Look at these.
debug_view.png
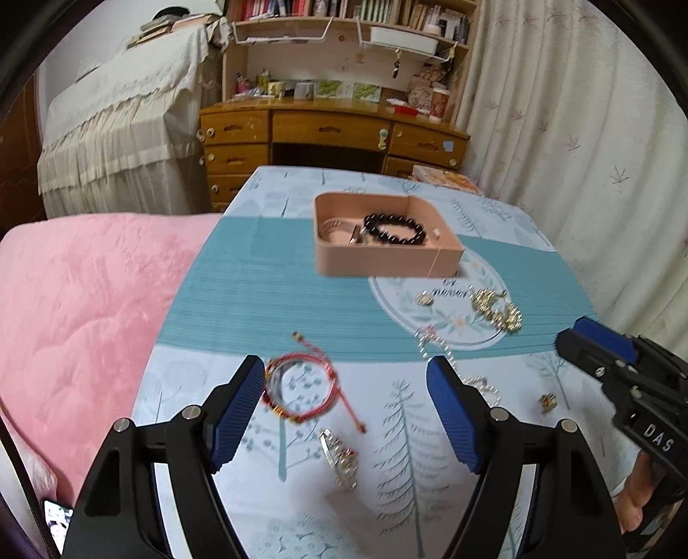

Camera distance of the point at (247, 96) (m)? 1.027 m.
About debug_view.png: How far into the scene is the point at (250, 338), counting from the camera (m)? 0.239 m.
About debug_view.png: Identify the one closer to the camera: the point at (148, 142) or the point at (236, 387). The point at (236, 387).
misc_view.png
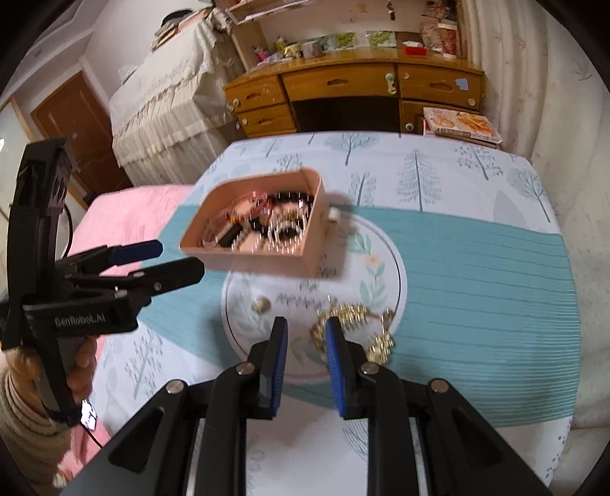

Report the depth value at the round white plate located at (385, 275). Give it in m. 0.225 m.
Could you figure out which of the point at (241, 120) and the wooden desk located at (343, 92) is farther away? The point at (241, 120).
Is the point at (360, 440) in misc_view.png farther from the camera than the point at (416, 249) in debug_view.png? No.
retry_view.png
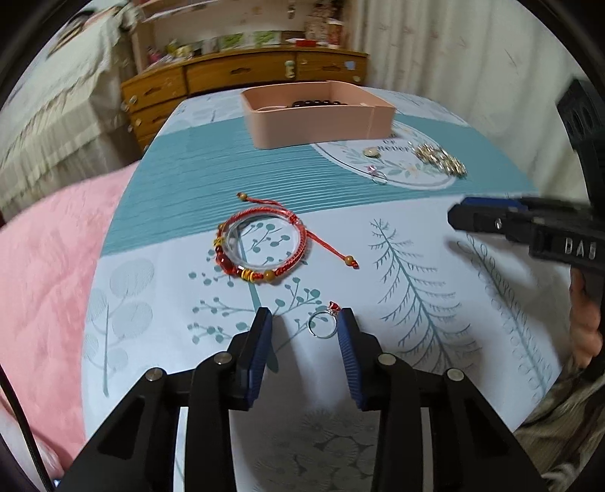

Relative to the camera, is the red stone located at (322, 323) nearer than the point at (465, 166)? Yes.
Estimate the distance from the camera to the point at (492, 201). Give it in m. 0.123 m.
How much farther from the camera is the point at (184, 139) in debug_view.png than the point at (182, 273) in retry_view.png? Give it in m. 0.779 m.
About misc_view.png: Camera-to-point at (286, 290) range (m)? 0.247 m.
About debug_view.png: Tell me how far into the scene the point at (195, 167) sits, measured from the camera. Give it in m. 1.066 m.
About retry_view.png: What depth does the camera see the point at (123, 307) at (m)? 0.126 m.
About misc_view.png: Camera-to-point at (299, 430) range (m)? 0.165 m.
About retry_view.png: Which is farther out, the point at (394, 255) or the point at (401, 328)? The point at (394, 255).
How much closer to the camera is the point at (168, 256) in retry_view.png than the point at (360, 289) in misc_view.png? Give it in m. 0.072 m.
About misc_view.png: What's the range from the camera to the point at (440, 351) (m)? 0.170 m.
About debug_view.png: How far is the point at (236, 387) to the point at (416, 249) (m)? 0.248 m.
